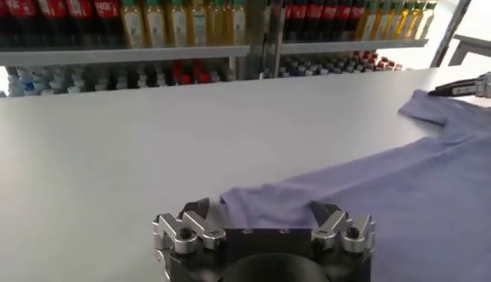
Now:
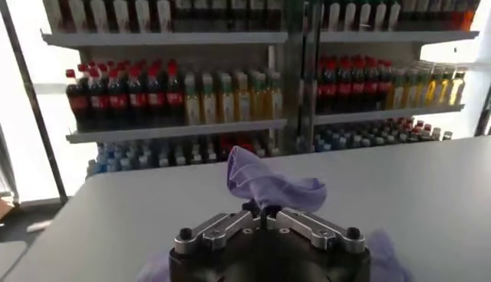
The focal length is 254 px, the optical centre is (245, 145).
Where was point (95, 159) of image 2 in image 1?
[7, 91]
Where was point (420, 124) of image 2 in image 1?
[384, 60]
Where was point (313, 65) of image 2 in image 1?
out of view
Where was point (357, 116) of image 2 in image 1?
[326, 46]
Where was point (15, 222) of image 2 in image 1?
out of view
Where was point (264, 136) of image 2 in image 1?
[223, 67]
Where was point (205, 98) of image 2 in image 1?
[148, 12]
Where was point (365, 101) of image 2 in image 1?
[335, 29]
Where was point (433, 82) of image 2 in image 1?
[405, 12]
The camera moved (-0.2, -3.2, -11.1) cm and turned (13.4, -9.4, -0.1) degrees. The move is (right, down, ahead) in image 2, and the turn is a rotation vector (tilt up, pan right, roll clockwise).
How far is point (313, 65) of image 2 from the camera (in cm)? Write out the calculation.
Match in image 1: out of view, so can't triangulate
Depth ≈ 95.5 cm
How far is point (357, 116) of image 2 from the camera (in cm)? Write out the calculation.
Match in image 1: (326, 46)
Lens distortion: small
With the camera's turn undone = (326, 46) rotated by (-13.4, 9.4, 0.1) degrees = (368, 106)
Disparity in x = 368 - 357 = 11 px
Pixels from centre = 368 - 245 = 123 px
Depth = (focal length × move right - pixels from centre × move ahead) / disparity = (254 × (-0.2) - 123 × (-11.1)) / 11 = (-50.8 - (-1365.3)) / 11 = 1314.5 / 11 = 119.5 cm
